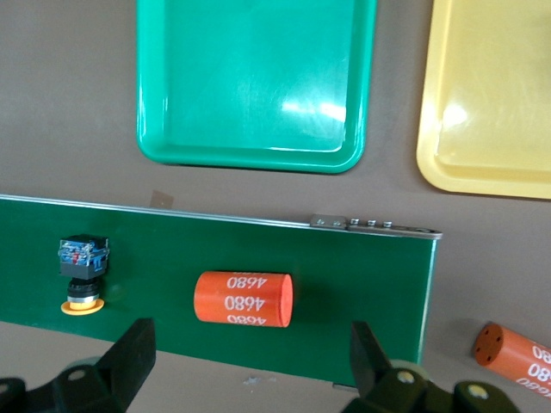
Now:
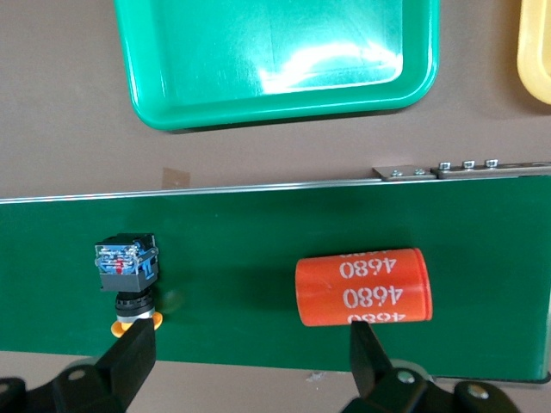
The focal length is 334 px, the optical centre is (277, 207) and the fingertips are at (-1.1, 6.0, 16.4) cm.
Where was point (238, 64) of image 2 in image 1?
[222, 121]
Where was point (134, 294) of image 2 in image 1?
[83, 281]
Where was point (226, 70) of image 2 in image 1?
[213, 124]
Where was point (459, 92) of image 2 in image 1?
[383, 167]
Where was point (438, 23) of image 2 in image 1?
[366, 117]
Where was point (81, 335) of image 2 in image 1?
[38, 311]
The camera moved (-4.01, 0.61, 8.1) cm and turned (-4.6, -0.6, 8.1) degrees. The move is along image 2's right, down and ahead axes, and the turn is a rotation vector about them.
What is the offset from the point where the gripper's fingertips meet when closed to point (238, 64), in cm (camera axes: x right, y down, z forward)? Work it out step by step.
In image 1: (222, 121)
Lens distortion: small
With the camera's turn undone = (222, 121) rotated by (4.6, 0.6, -8.1) degrees = (211, 101)
Parallax in y = 101 - 64 = 37 px
Pixels from centre = 101 - 207 = -106 px
Depth = (focal length * move down - pixels from centre * move ahead) / parallax = (334 * 0.61 - (-106) * 8.1) / 37 = (203.74 - (-858.6)) / 37 = 1062.34 / 37 = 28.7 cm
Right of the camera: about -3.4 cm
Down from the camera: about -12.4 cm
From the fingertips = (right, down, depth) - fingertips = (-3.4, -12.4, 28.7) - (-1.1, 6.0, 16.4) = (-2.3, -18.4, 12.3) cm
If I closed now, would that point be between the fingertips? no
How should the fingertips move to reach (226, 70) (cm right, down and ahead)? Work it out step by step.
In image 1: (213, 124)
Lens distortion: small
With the camera's turn undone = (213, 124) rotated by (4.6, 0.6, -8.1) degrees = (202, 105)
Parallax in y = 105 - 70 = 35 px
Pixels from centre = 105 - 207 = -102 px
Depth = (focal length * move down - pixels from centre * move ahead) / parallax = (334 * 0.61 - (-102) * 8.1) / 35 = (203.74 - (-826.2)) / 35 = 1029.94 / 35 = 29.4 cm
Right of the camera = (x - centre x) * depth / focal length = (226 - 277) * 29.4 / 334 = -4.5 cm
Down from the camera = (y - centre y) * depth / focal length = (70 - 207) * 29.4 / 334 = -12.1 cm
From the fingertips = (right, down, depth) - fingertips = (-4.5, -12.1, 29.4) - (-1.1, 6.0, 16.4) = (-3.4, -18.1, 13.0) cm
If I closed now, would that point be between the fingertips? no
